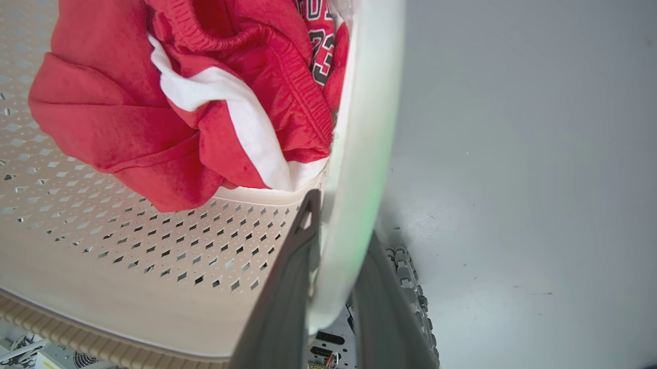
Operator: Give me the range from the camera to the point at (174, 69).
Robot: 0.162m.
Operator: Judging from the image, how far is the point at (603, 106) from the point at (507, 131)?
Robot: 0.133m.
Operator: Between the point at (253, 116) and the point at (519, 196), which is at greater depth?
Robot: The point at (519, 196).
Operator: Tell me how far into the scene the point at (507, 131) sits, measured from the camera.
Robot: 0.390m.
